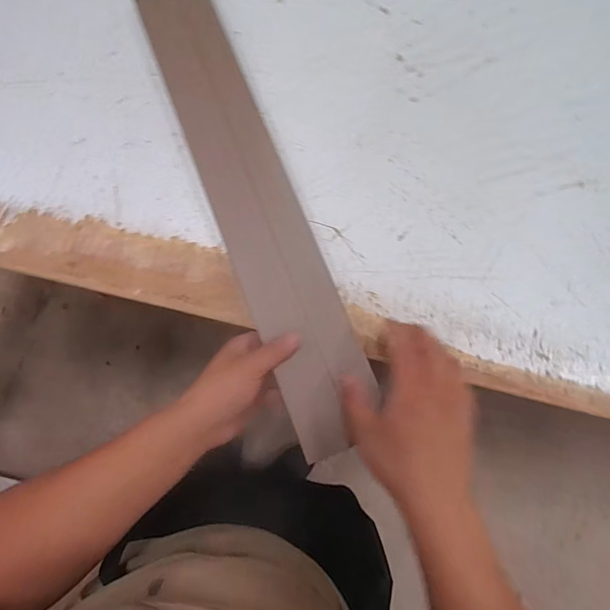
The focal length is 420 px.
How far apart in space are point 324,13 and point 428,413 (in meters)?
0.474

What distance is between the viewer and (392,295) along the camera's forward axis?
0.443m

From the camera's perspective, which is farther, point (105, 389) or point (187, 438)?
point (105, 389)

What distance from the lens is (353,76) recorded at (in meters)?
0.487

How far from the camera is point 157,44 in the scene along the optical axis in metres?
0.466

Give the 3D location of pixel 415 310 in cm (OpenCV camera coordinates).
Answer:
(11.0, 0.5, 44.1)

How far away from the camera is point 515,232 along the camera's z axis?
46.5cm

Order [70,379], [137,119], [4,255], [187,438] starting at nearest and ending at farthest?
[187,438] < [4,255] < [137,119] < [70,379]

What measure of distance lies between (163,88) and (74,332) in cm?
94.3

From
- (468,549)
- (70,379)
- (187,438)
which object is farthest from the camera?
(70,379)

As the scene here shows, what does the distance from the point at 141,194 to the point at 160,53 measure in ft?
0.574

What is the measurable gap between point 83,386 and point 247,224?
3.384 feet

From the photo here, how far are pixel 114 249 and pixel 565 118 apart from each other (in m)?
0.534

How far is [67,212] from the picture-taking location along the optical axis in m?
0.430

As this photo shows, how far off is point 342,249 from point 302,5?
1.049 ft

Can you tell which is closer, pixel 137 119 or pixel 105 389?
pixel 137 119

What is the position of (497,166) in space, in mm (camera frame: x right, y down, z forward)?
(212, -156, 482)

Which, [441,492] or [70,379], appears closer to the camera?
[441,492]

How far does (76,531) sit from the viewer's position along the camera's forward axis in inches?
11.69

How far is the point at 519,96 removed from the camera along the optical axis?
50.6 cm

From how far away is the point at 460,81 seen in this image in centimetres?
50.0

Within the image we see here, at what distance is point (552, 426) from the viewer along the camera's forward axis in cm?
119.9

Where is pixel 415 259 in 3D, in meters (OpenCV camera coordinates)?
(0.114, -0.049, 0.452)
